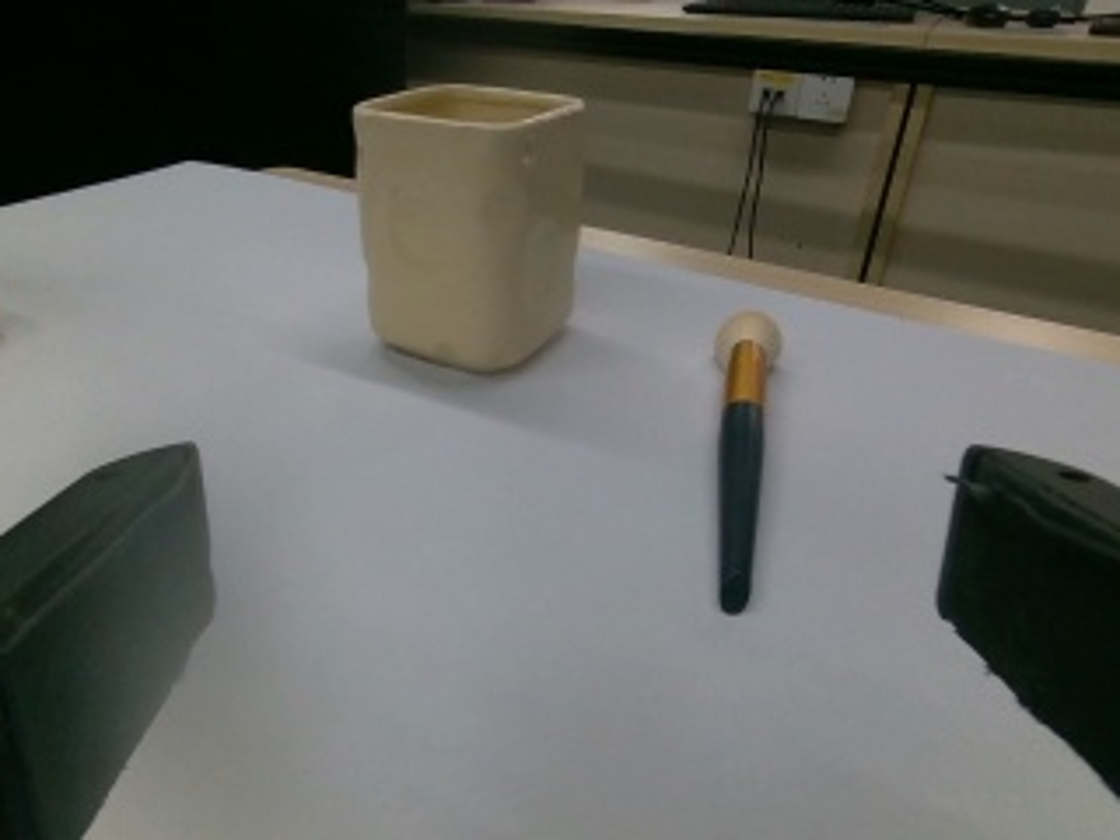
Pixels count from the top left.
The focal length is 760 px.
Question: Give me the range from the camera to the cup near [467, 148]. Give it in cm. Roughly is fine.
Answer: ~29 cm

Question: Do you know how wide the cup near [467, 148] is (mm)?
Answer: ~96 mm

